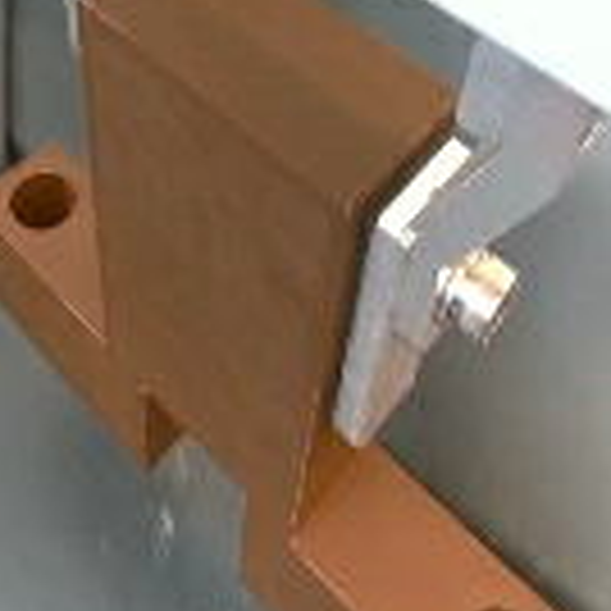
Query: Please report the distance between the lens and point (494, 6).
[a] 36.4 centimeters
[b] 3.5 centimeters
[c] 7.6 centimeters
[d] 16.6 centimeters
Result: [c] 7.6 centimeters
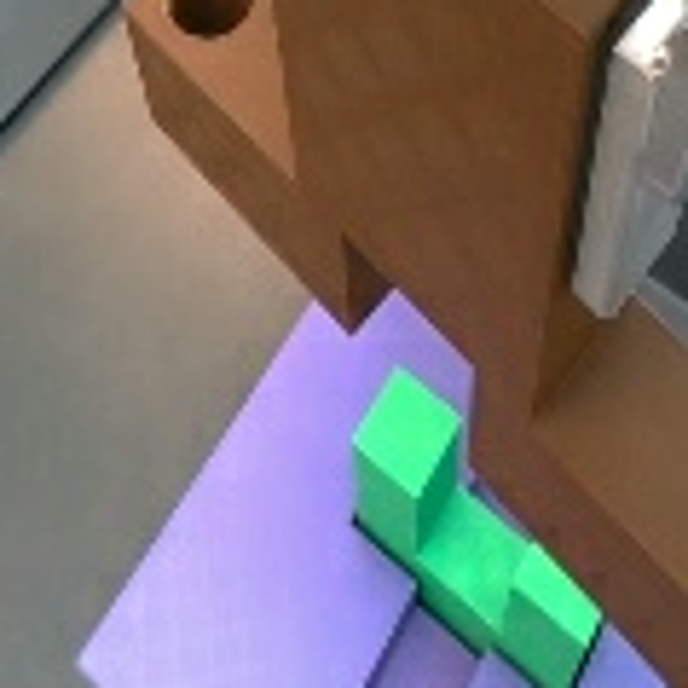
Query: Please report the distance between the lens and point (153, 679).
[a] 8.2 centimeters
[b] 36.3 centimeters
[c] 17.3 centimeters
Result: [b] 36.3 centimeters
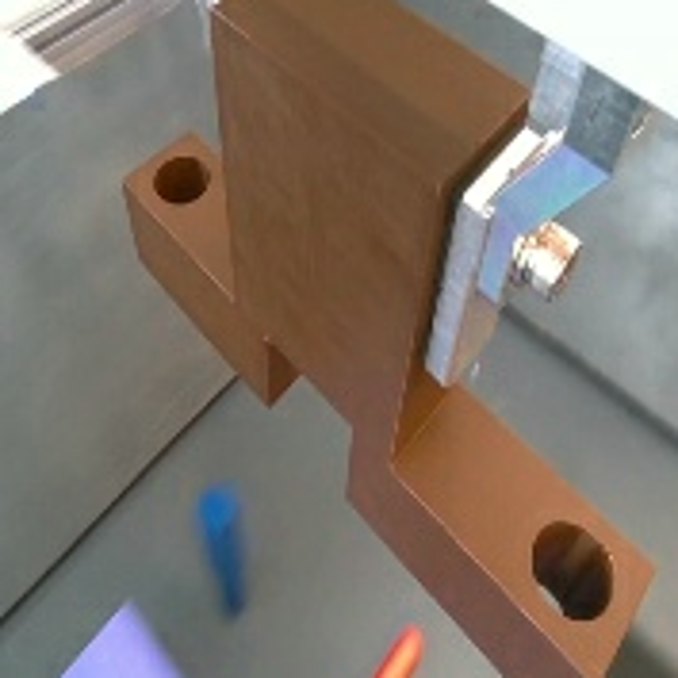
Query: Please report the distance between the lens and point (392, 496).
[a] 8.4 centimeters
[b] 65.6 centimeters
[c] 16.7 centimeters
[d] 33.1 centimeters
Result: [c] 16.7 centimeters
